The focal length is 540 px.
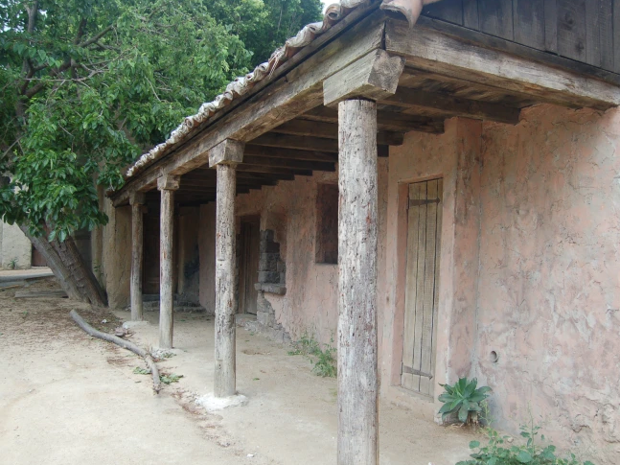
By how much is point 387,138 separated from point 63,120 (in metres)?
5.92

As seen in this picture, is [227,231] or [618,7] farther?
[227,231]

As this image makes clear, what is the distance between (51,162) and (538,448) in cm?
713

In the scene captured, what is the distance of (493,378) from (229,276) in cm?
264

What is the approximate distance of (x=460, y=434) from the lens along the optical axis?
4375mm

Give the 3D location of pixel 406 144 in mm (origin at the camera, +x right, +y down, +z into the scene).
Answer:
(950, -865, 5293)

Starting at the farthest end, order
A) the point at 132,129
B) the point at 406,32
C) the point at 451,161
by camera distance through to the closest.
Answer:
the point at 132,129, the point at 451,161, the point at 406,32

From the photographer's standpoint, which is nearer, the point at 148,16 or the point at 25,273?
the point at 148,16

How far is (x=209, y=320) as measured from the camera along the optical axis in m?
10.8

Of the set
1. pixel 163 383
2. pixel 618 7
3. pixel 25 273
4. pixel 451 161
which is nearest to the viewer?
pixel 618 7

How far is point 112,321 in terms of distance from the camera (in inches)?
397

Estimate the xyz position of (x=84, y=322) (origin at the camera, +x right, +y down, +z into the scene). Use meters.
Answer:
(-3.87, 1.55, 9.44)

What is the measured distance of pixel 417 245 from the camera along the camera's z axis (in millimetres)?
5280

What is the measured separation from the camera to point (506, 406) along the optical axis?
4303 millimetres

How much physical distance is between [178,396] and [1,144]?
7037 millimetres

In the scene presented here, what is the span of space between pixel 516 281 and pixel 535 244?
0.35 meters

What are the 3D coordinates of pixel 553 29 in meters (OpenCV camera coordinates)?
(1.49, -1.24, 3.27)

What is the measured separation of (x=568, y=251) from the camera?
3.87 meters

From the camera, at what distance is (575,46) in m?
3.35

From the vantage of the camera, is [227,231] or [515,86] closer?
[515,86]

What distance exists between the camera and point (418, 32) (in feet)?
9.19

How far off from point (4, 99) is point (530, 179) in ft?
29.3

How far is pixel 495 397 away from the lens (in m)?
4.41
